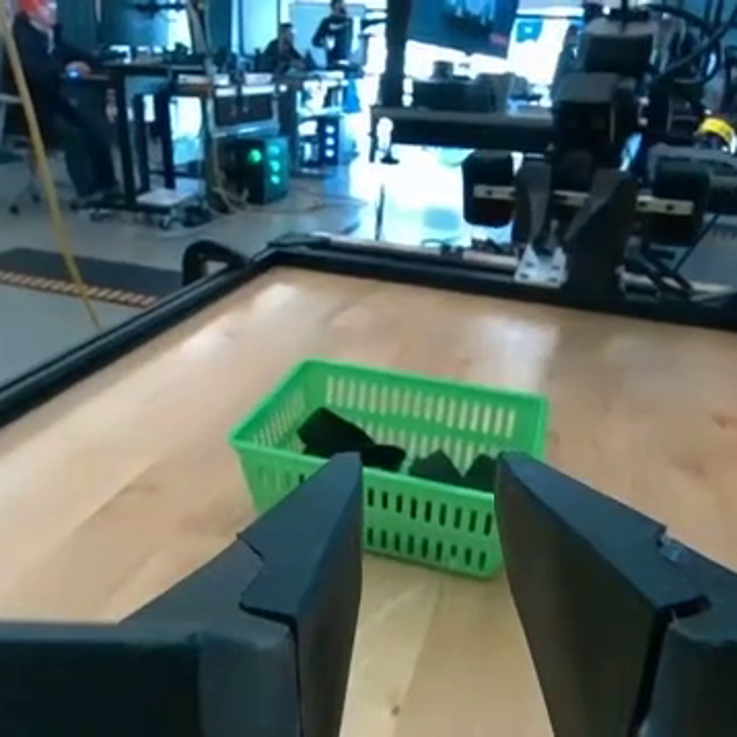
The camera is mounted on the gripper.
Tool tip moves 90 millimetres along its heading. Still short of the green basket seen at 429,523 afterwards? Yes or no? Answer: Yes
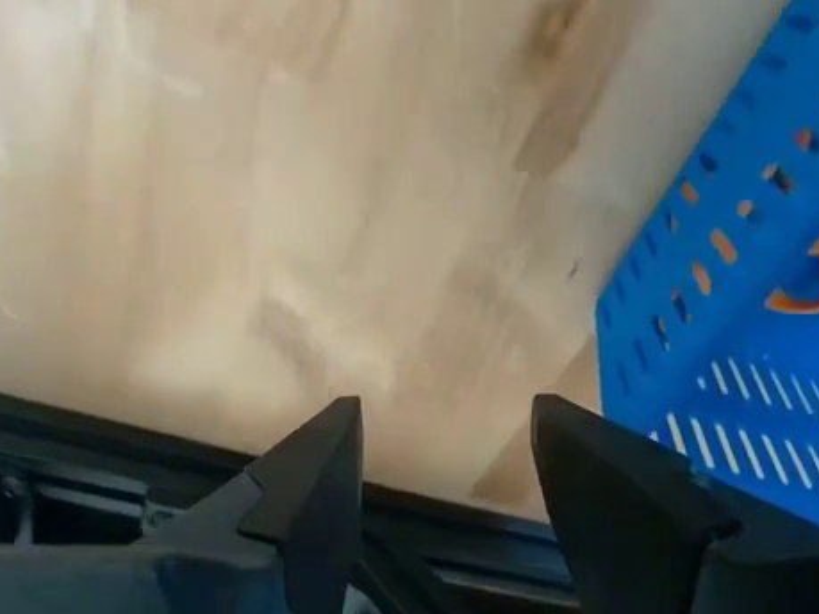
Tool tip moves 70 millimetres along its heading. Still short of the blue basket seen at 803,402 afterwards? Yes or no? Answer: No
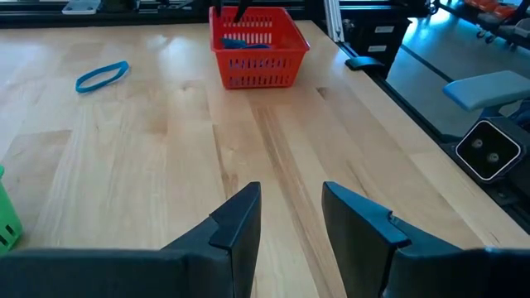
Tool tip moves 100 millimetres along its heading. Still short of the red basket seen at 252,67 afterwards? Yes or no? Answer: Yes
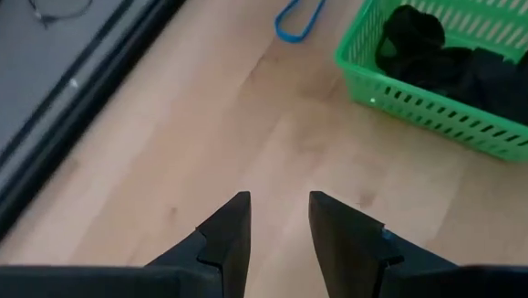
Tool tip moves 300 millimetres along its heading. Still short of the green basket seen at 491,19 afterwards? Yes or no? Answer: No
